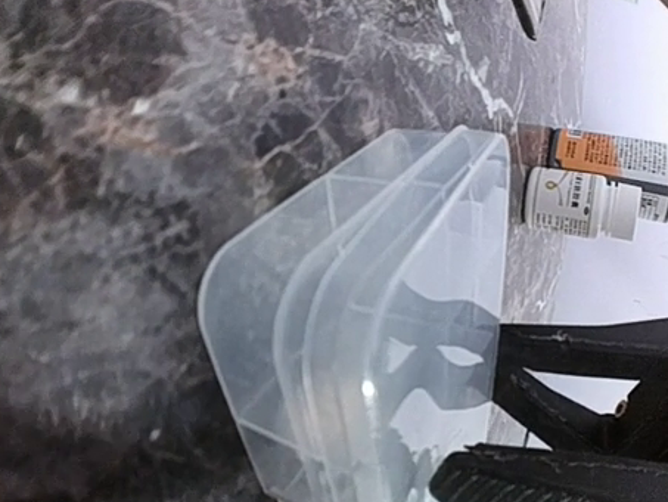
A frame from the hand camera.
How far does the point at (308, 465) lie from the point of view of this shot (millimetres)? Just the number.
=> 63
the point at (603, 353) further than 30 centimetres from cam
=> no
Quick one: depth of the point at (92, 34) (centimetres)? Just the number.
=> 4.1
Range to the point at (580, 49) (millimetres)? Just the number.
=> 452
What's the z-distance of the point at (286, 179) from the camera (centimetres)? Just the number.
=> 7.2
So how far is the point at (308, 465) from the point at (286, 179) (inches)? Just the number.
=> 1.6
